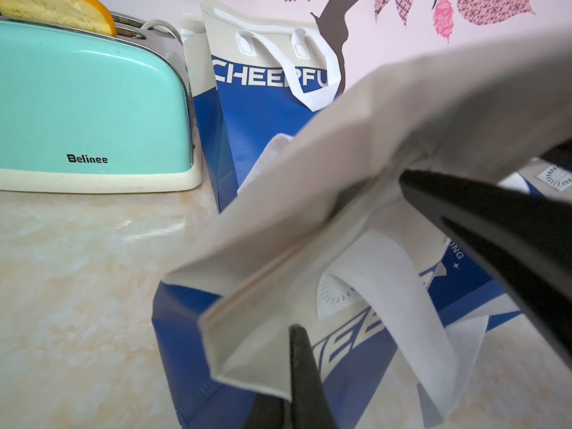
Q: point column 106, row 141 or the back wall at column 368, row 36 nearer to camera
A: point column 106, row 141
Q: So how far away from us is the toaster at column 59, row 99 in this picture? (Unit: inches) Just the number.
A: 10.5
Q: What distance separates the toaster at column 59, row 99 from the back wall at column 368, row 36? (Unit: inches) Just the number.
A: 19.7
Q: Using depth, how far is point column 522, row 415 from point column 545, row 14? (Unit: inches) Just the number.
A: 25.2
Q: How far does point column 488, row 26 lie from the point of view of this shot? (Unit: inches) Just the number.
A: 18.2
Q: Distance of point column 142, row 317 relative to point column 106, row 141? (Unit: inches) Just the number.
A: 8.3
